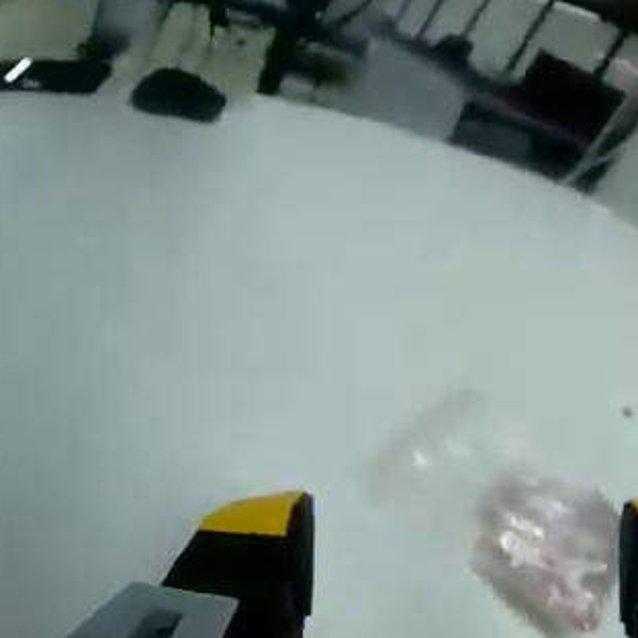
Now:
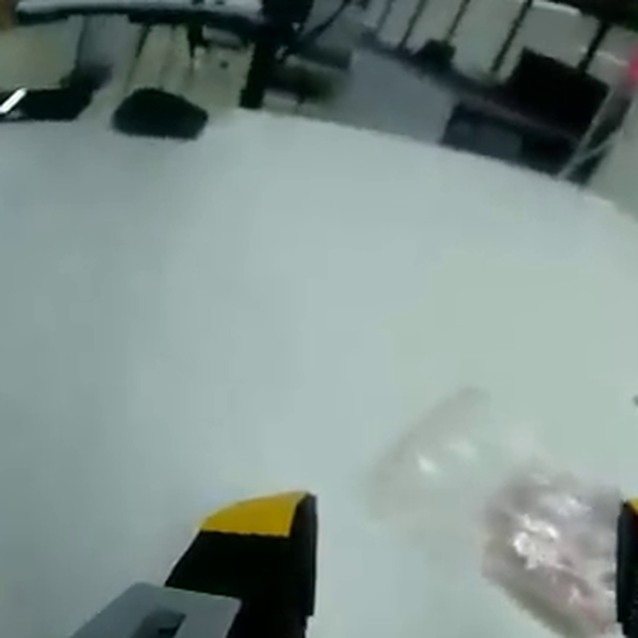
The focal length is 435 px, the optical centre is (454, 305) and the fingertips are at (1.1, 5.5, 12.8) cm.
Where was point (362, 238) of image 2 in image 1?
[372, 233]
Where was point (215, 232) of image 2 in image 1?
[230, 217]
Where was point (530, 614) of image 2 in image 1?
[513, 611]
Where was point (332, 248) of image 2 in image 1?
[342, 241]
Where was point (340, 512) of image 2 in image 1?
[338, 504]
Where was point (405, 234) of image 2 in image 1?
[414, 231]
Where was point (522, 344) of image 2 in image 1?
[520, 348]
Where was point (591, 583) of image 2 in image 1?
[571, 584]
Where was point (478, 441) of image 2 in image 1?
[472, 440]
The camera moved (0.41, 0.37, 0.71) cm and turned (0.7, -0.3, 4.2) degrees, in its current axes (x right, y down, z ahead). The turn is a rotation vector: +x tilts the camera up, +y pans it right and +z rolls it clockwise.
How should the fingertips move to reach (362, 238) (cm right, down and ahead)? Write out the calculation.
Same point in image 1: (372, 233)
Lens distortion: small
With the camera's turn undone = (372, 233) rotated by (-0.7, 0.3, -4.2) degrees = (370, 245)
Parallax in x = 370 - 362 = 8 px, too small to triangulate
Depth by eye ≈ 31.4 cm
Right of the camera ≈ -6.8 cm
Down from the camera ≈ -5.0 cm
From the fingertips = (right, down, depth) - fingertips = (-6.8, -5.0, 31.4) - (1.1, 5.5, 12.8) = (-7.9, -10.5, 18.6) cm
Between the fingers? no
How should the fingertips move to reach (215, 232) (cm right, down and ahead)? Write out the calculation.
Same point in image 1: (230, 217)
Lens distortion: too large to triangulate
Depth by eye ≈ 24.2 cm
Right of the camera ≈ -15.1 cm
Down from the camera ≈ -4.6 cm
From the fingertips = (right, down, depth) - fingertips = (-15.1, -4.6, 24.2) - (1.1, 5.5, 12.8) = (-16.2, -10.1, 11.4) cm
Between the fingers? no
